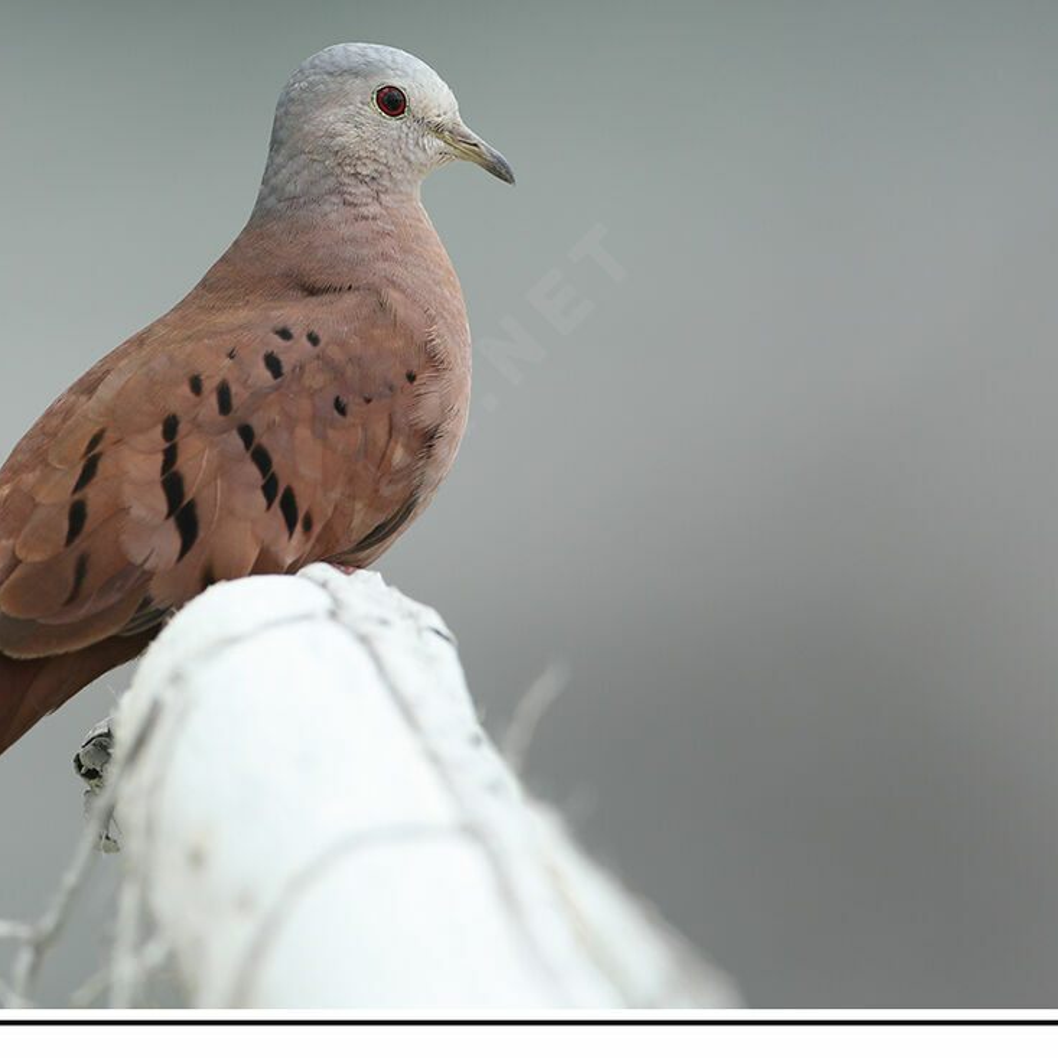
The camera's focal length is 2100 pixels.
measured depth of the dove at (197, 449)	34.5 cm
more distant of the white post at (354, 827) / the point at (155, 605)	the point at (155, 605)
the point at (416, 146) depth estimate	40.1 cm
